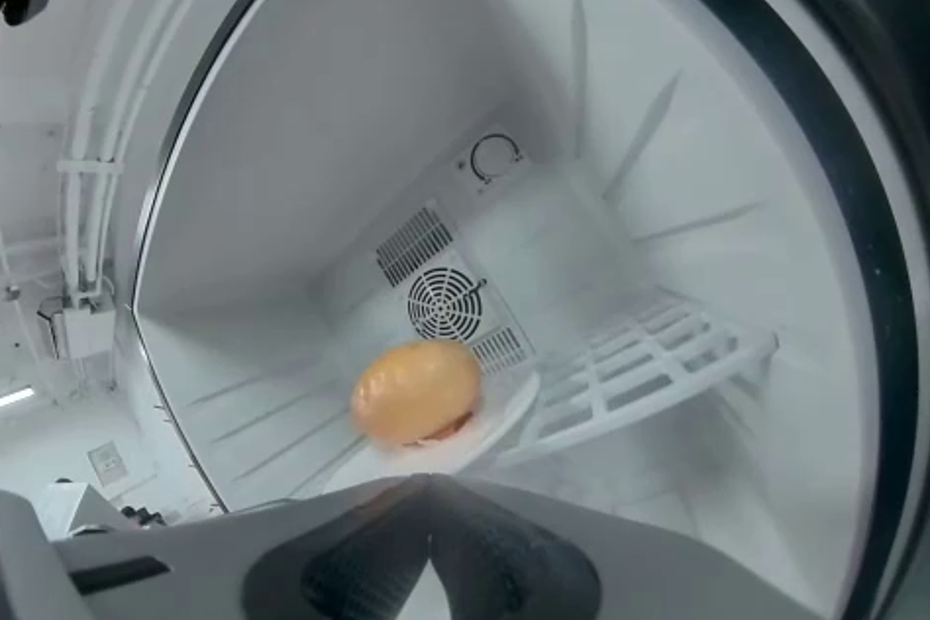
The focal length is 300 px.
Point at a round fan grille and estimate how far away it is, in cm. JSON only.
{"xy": [444, 299], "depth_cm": 30.1}
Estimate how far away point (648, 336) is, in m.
0.147
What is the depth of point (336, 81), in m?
0.144
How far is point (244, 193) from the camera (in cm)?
18.8
